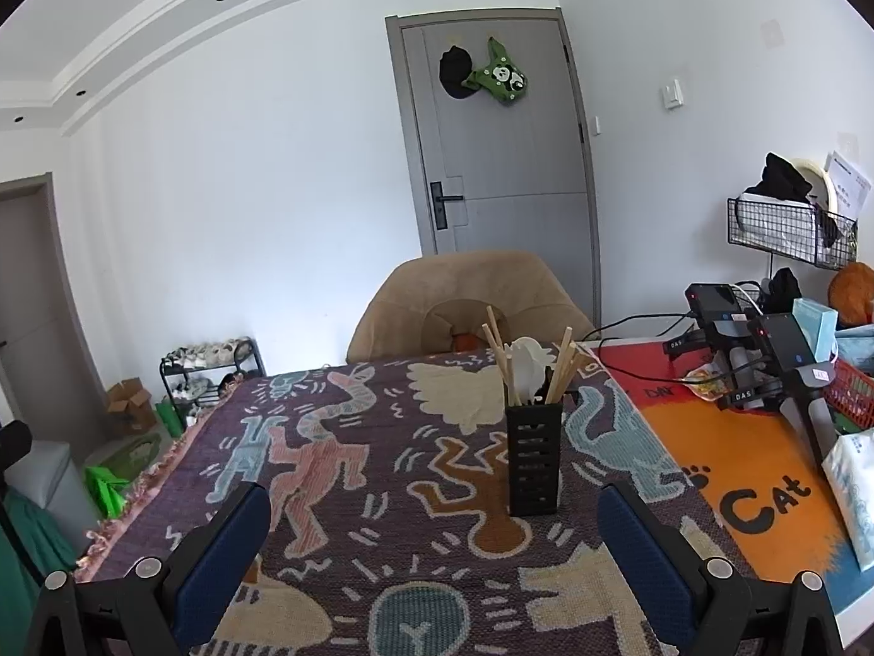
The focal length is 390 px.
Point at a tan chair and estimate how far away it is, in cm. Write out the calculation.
Location: (471, 306)
Opposite edges: (460, 252), (468, 334)
Size in pixels = √((468 - 460)² + (334 - 252)²) = 82 px
True size ≈ 20.2 cm
Depth = focal length × true size / size in pixels = 390 × 20.2 / 82 = 96.1 cm
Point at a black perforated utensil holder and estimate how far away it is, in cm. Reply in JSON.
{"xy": [532, 459], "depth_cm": 32.0}
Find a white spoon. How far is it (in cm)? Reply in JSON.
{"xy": [526, 361], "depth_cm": 34.3}
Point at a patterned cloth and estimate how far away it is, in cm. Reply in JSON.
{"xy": [364, 540], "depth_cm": 34.5}
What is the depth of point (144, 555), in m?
0.325
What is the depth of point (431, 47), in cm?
137.1
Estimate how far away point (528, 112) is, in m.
1.506
